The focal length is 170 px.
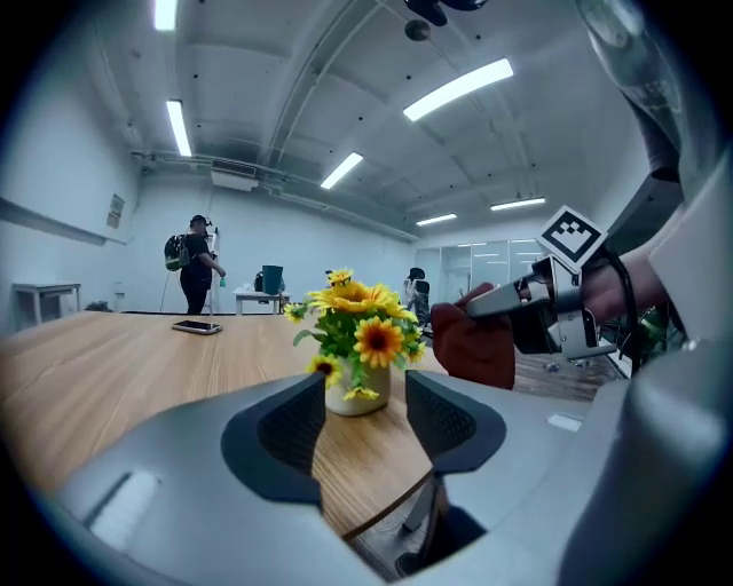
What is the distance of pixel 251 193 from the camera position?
326.7 cm

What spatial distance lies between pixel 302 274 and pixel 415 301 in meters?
2.86

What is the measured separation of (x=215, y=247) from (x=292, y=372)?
4.16 metres

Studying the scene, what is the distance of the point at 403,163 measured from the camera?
11.112ft

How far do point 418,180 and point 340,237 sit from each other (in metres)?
2.63

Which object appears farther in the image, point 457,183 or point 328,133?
point 457,183

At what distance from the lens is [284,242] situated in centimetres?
383.0

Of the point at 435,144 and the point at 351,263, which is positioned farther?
the point at 351,263

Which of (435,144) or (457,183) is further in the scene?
(457,183)

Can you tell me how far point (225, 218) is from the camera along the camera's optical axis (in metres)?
2.99

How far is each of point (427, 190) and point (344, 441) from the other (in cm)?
554.2

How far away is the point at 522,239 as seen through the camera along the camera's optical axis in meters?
3.70

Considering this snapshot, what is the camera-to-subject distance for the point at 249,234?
334.2 centimetres

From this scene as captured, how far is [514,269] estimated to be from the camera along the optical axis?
3845 millimetres

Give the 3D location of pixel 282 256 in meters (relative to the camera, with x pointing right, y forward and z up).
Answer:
(-1.981, 3.824, 0.743)

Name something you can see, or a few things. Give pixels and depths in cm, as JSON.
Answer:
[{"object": "pot", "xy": [357, 406], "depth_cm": 19.1}]

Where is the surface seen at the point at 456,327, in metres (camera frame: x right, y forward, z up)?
(0.123, 0.215, -0.054)

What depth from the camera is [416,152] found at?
3.00m
